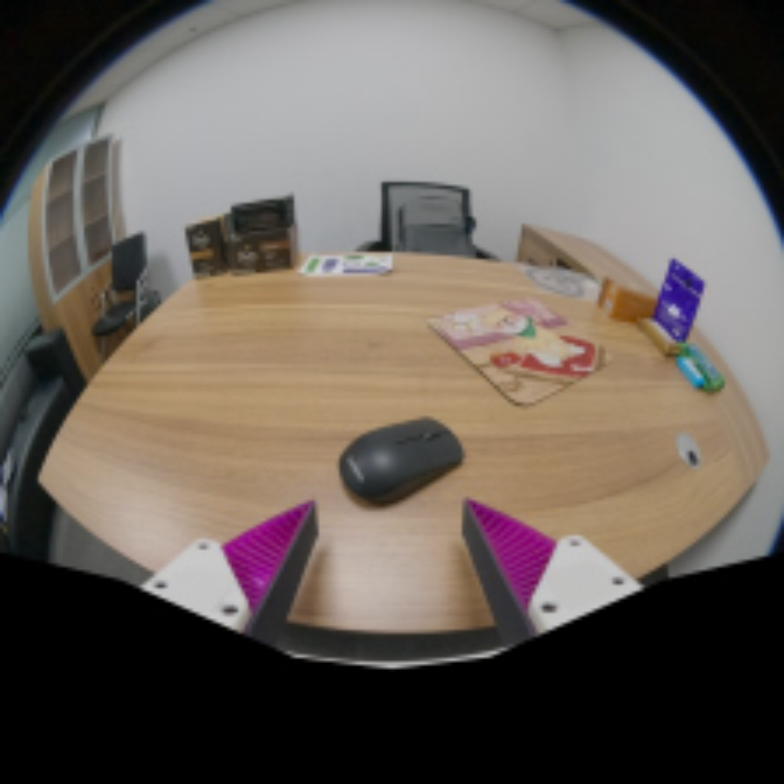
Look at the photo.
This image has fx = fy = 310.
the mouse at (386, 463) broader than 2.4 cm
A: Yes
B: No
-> A
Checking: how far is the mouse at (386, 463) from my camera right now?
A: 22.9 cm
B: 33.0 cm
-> A
